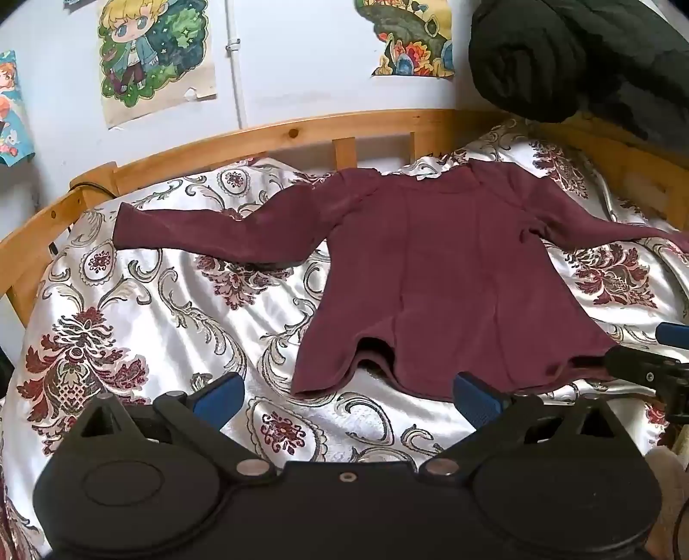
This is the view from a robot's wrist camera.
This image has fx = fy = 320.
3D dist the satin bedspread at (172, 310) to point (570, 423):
0.337 m.
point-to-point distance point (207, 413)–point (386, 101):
0.746 m.
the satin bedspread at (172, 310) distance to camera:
0.299 m.
